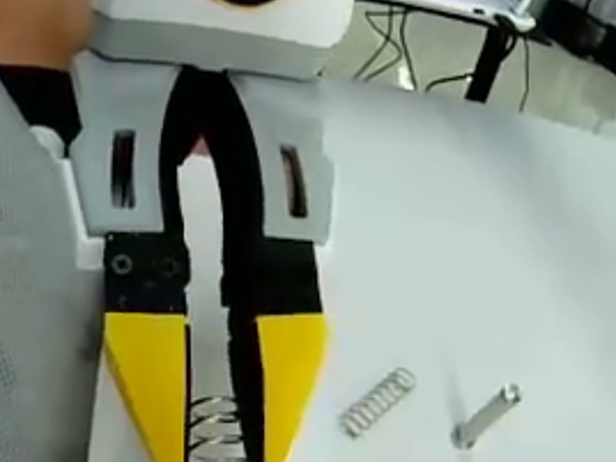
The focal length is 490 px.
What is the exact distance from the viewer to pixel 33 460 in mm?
205

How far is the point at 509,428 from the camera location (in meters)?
0.274

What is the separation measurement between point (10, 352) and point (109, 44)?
0.175m

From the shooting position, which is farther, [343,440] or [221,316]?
[221,316]

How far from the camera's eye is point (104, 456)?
21.1 centimetres

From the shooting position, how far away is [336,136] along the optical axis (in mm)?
466

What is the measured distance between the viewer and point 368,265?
1.142ft

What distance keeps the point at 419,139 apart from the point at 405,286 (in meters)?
0.214

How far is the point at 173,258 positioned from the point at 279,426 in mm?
53

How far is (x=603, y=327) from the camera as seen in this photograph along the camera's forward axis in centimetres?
36.2

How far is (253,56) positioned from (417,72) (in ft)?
8.354

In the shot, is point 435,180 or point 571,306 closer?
point 571,306

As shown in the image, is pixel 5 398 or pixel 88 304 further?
pixel 88 304

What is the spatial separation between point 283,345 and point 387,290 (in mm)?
216

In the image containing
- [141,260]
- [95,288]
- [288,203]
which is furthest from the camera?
[95,288]

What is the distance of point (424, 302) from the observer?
13.16 inches

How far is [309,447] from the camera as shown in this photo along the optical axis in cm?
24.1

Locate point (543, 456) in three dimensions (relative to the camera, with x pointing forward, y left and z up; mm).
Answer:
(264, -160, -133)

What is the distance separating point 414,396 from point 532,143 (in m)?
0.421

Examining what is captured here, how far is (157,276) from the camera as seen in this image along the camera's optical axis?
119 mm

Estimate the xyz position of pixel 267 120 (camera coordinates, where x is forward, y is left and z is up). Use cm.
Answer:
(15.3, 1.2, 3.5)

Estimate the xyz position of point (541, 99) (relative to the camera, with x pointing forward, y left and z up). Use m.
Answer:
(2.888, -1.563, 0.907)

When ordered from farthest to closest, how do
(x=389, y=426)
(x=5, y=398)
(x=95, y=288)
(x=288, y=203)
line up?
(x=95, y=288)
(x=389, y=426)
(x=5, y=398)
(x=288, y=203)
